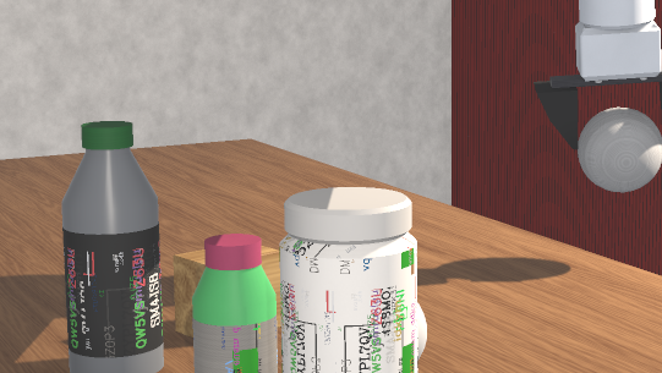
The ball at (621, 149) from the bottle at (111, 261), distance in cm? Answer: 41.7
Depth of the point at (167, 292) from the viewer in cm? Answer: 102.3
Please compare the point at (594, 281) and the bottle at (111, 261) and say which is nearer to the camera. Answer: bottle at (111, 261)
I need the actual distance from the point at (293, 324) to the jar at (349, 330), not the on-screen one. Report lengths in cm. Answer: 2.7
